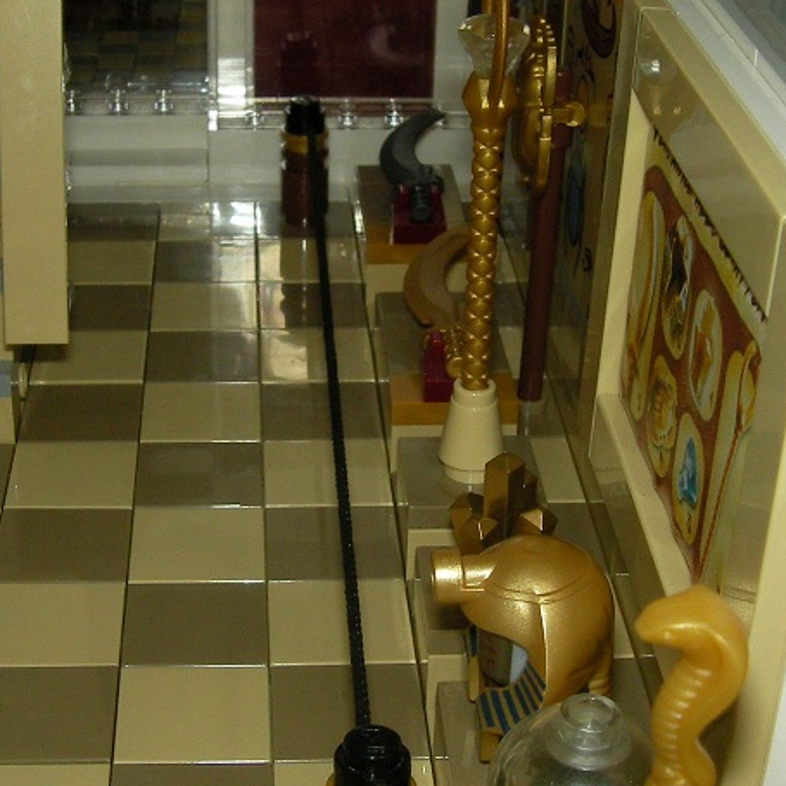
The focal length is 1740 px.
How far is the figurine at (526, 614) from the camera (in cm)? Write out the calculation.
Edges: (489, 547), (488, 761)
Real size: about 2.0 cm
Apparent size = sqrt((489 - 488)^2 + (761 - 547)^2) = 214 px
Distance = focal length * real size / apparent size = 1740 * 2.0 / 214 = 16.3 cm
